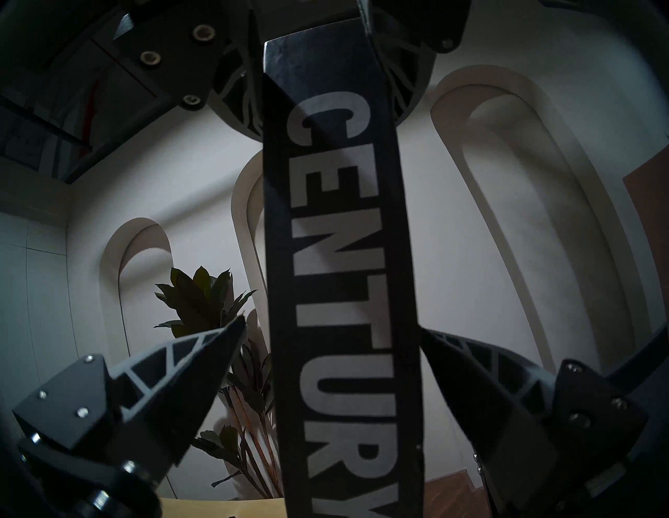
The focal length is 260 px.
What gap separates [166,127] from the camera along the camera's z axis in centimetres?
180.5

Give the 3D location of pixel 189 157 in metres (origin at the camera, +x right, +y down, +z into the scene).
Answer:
(-0.999, -0.721, 1.689)

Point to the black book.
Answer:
(342, 271)

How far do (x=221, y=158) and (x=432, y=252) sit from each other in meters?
1.437

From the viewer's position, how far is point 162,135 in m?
1.799

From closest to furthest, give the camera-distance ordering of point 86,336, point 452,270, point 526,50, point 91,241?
point 452,270, point 526,50, point 86,336, point 91,241

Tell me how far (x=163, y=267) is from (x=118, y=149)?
1.194 m

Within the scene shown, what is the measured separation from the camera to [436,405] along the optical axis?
4.257ft

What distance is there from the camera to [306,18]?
237.1 centimetres

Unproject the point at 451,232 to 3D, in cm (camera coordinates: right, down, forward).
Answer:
(60.7, -13.4, 124.4)

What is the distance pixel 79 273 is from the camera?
178.0 centimetres

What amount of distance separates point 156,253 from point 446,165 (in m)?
2.083

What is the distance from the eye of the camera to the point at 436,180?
1302 millimetres

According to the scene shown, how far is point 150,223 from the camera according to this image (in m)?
1.796

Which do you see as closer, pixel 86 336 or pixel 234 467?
pixel 234 467

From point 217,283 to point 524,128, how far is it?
2.053 meters

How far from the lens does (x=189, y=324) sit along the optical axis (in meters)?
1.128

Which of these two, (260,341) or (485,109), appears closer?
(260,341)
